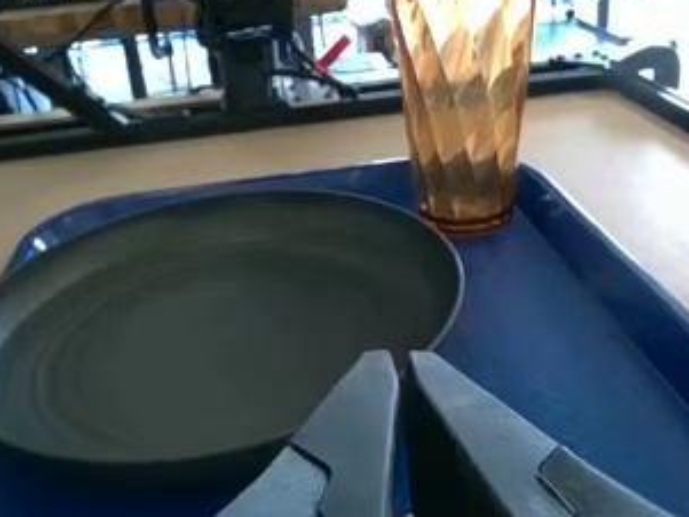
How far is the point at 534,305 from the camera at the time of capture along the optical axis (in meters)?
0.40

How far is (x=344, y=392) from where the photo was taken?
86 mm

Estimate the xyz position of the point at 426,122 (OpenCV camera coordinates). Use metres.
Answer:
(0.054, -0.088, 0.480)

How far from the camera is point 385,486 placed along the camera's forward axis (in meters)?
0.07

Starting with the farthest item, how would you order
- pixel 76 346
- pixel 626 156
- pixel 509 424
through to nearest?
pixel 626 156, pixel 76 346, pixel 509 424

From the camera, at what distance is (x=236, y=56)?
73.1 centimetres

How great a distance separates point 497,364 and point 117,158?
505 millimetres

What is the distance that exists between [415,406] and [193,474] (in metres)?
0.21

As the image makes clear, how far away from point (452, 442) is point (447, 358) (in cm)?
29.3

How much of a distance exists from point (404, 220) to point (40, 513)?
249 millimetres

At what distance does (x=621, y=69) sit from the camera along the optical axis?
0.77 m

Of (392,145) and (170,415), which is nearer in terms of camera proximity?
(170,415)

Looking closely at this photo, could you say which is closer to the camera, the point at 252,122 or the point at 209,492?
the point at 209,492

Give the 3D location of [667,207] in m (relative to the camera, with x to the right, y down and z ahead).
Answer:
(0.219, -0.035, 0.500)

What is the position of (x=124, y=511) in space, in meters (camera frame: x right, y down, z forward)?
(-0.088, 0.102, 0.295)

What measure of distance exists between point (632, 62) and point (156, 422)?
25.19 inches

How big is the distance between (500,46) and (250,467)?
0.30 metres

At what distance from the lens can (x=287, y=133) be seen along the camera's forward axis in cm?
75.7

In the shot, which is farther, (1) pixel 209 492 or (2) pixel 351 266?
(2) pixel 351 266

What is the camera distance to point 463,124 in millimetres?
471

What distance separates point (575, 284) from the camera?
0.41 meters

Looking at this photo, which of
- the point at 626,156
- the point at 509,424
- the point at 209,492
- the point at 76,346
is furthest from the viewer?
the point at 626,156

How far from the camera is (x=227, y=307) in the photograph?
43.0 cm
